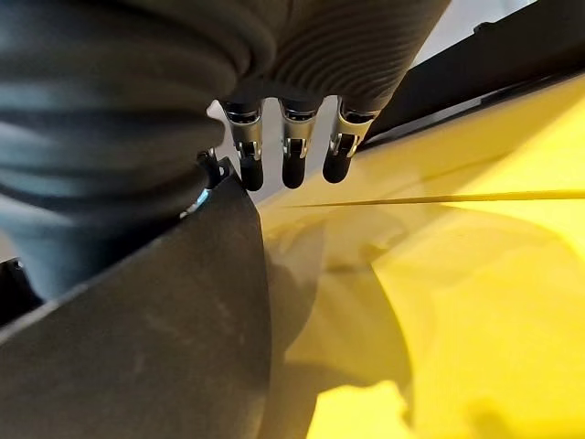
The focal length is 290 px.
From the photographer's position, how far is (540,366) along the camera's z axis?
0.079 meters

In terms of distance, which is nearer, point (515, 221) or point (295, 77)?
point (295, 77)

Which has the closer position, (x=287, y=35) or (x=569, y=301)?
(x=287, y=35)

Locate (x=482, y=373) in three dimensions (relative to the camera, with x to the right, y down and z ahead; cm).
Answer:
(6.0, 4.1, 8.6)

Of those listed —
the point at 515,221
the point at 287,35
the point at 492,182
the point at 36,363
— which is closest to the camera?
the point at 36,363

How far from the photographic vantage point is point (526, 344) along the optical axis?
84 mm

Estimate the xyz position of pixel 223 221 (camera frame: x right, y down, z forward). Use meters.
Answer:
(-0.016, -0.003, 0.084)

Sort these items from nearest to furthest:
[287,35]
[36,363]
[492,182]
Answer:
[36,363] < [287,35] < [492,182]

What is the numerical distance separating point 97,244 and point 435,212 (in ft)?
0.508

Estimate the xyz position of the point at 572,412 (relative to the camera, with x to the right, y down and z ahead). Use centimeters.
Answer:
(7.2, 4.4, 6.9)

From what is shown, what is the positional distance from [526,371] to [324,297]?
3.34 inches

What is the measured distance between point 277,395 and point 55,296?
9.4 cm

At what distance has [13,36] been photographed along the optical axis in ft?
0.125

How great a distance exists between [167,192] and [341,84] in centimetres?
5.7

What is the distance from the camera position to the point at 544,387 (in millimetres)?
75

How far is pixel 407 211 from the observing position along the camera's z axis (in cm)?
17.2

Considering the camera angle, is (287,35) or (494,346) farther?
(494,346)

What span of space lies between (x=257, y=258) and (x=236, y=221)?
16mm

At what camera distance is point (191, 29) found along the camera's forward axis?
46 mm

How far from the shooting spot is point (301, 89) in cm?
8.3

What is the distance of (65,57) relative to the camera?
0.040 meters

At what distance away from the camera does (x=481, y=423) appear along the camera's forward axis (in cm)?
7.8

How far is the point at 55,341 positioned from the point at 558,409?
4.36 inches
